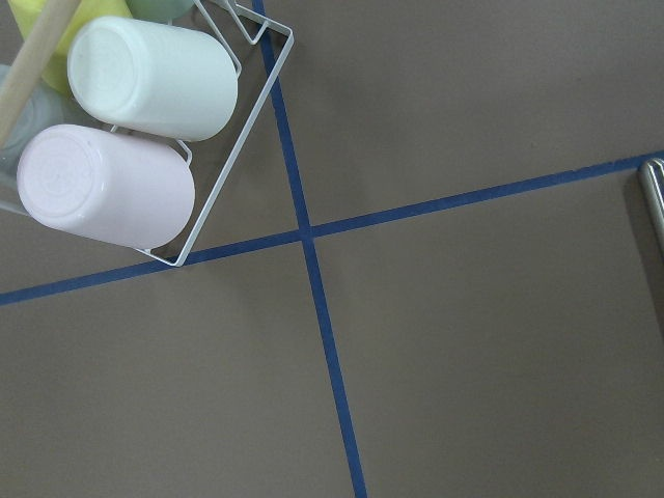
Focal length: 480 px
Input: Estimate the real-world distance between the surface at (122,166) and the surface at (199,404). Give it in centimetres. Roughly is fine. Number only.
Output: 22
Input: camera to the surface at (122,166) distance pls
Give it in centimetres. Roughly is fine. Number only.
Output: 27
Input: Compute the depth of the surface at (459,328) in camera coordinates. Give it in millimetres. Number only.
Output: 402
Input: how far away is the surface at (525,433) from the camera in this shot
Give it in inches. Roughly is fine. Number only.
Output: 16
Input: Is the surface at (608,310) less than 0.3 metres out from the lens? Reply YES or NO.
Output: NO
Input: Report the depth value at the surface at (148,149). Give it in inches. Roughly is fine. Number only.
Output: 12
